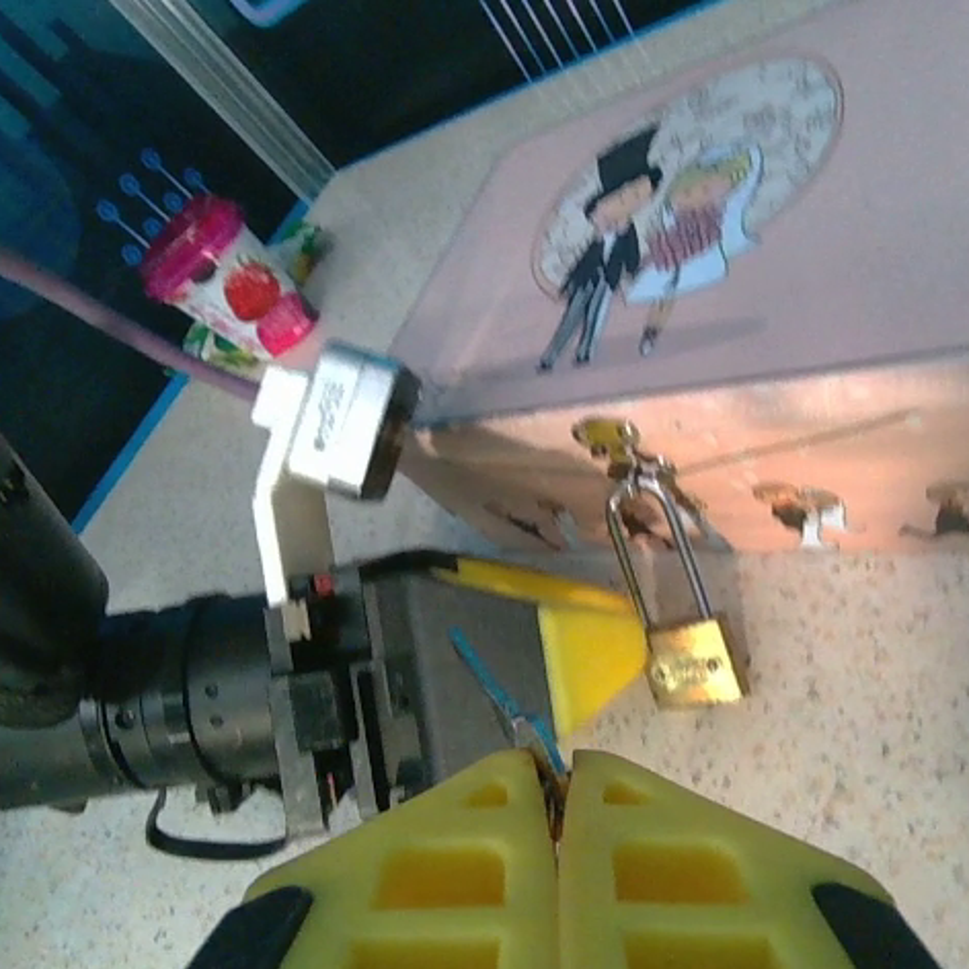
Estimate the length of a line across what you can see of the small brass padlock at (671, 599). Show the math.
Physical size ~ 9.1 cm
Endpoints: (618, 421), (703, 704)
Size in pixels = sqrt((703 - 618)**2 + (704 - 421)**2) = 295 px
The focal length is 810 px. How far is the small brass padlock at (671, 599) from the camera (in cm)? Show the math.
Depth = focal length * physical size / size in pixels = 810 * 9.1 / 295 = 25.0 cm
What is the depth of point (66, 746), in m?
0.225
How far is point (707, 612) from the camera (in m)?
0.246
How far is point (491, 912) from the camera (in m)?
0.061
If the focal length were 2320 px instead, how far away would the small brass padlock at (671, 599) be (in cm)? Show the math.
Depth = focal length * physical size / size in pixels = 2320 * 9.1 / 295 = 71.6 cm
